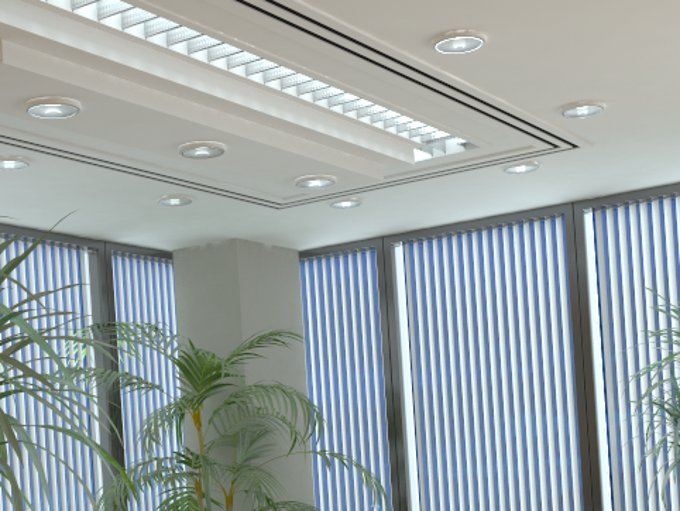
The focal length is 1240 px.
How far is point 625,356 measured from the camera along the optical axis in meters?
8.51

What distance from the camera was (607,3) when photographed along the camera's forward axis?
500cm

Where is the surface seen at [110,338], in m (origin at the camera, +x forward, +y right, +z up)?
(8.83, -1.62, -0.58)

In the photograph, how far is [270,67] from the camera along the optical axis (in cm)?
552

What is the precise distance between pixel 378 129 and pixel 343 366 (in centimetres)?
353

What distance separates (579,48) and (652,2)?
1.74 feet

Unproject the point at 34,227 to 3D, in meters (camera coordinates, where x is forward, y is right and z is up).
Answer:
(8.36, -2.02, 0.17)

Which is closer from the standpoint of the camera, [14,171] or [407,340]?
[14,171]

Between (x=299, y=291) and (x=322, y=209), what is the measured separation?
1494 millimetres

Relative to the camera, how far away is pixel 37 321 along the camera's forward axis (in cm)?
847

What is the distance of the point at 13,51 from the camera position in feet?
15.4

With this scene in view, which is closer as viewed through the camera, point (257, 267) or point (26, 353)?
point (26, 353)

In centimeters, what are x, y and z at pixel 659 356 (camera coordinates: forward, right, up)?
(838, 215, -68)

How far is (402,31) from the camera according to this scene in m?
5.15

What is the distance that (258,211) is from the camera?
27.3ft

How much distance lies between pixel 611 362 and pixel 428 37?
13.1 feet

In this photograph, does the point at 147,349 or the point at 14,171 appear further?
the point at 147,349

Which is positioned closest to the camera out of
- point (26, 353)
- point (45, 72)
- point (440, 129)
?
point (45, 72)

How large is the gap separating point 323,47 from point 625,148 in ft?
8.85

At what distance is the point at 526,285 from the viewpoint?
8.97 meters

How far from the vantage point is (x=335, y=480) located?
966cm

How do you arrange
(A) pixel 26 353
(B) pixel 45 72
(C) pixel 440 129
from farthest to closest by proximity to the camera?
(A) pixel 26 353
(C) pixel 440 129
(B) pixel 45 72

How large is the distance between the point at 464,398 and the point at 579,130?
9.31 feet
